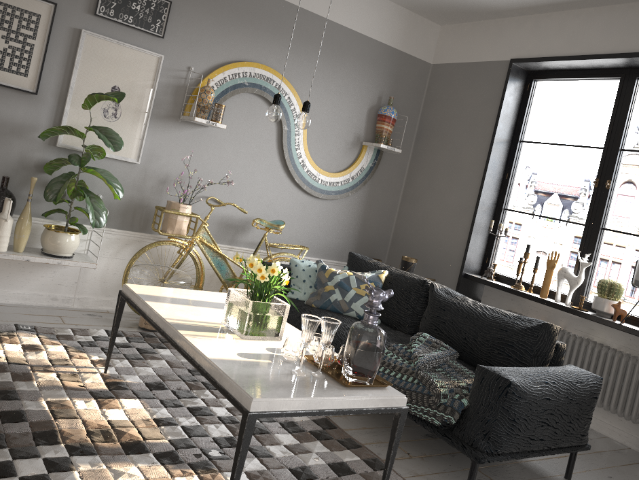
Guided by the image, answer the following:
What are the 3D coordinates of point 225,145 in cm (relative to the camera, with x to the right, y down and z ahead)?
(-74, -74, 468)

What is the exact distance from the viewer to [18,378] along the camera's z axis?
9.46ft

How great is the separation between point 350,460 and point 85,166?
2.51m

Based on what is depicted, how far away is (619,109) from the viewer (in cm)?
439

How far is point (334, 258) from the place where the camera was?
18.1 feet

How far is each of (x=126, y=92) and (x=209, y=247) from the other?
4.21 ft

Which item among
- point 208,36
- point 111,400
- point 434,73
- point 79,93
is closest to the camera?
point 111,400

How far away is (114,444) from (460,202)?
361 cm

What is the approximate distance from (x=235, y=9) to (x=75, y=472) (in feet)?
11.4

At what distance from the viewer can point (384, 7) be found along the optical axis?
527cm

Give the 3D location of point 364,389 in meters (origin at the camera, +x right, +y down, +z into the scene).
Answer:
(0.17, 0.57, 2.37)

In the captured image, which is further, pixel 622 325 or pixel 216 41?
pixel 216 41

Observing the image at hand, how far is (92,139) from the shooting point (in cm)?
409

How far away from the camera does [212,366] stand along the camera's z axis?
224 centimetres

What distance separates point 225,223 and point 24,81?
1782 mm

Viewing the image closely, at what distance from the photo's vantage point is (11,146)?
3.84 meters

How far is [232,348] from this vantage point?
248 cm

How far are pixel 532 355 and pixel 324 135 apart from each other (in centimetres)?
265

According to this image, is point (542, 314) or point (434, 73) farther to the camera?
point (434, 73)

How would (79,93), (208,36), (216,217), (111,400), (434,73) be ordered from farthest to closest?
(434,73) > (216,217) > (208,36) > (79,93) > (111,400)

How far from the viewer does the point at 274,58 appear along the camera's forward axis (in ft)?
15.6

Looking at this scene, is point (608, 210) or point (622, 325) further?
point (608, 210)

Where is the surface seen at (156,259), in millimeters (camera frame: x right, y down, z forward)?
(-1237, 145, 4563)
